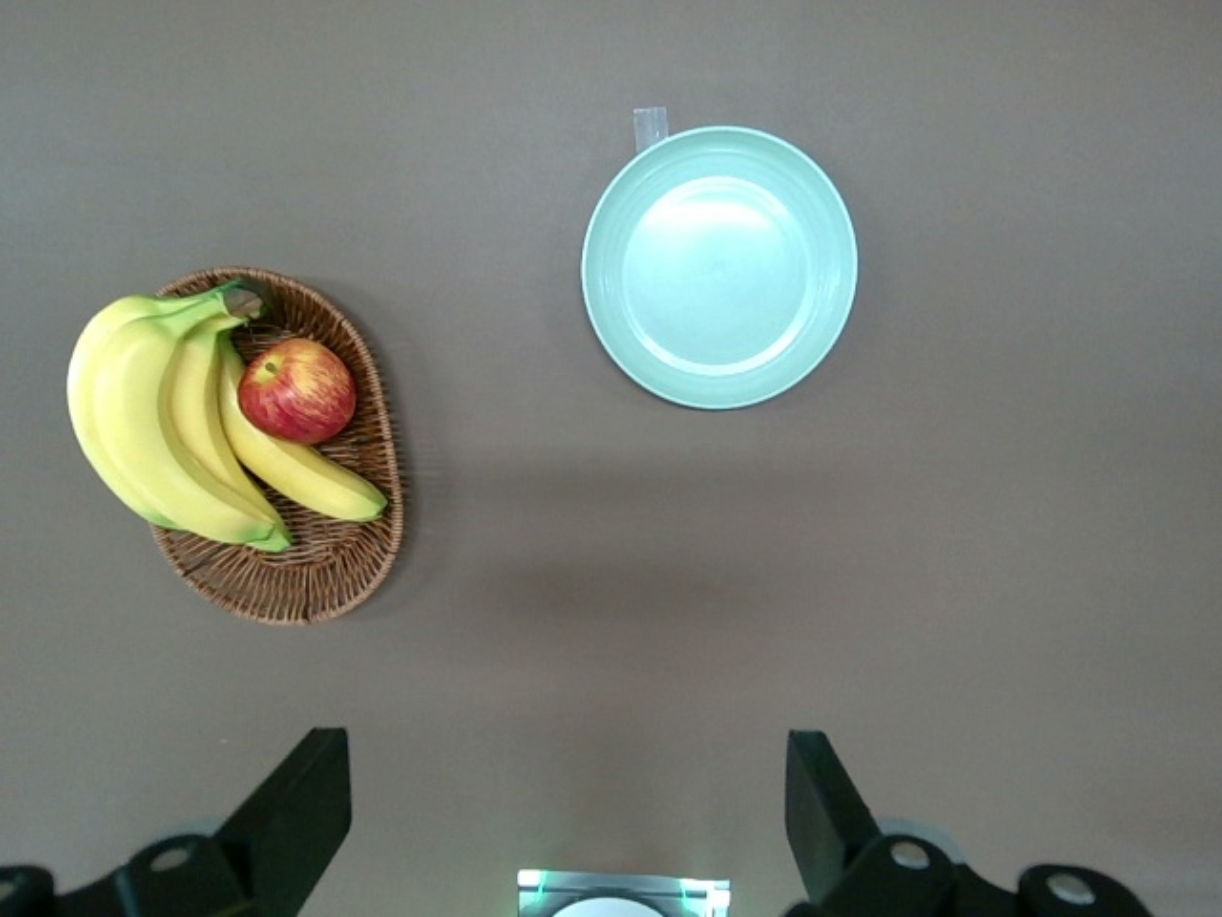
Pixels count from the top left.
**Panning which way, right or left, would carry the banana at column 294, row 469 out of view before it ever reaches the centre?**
right

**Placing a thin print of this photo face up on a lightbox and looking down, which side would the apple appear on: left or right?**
left

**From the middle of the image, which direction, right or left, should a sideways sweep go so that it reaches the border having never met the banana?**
right

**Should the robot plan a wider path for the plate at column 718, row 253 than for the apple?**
yes

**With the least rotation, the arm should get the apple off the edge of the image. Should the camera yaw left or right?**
right

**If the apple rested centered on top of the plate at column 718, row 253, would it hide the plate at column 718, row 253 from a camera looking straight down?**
no

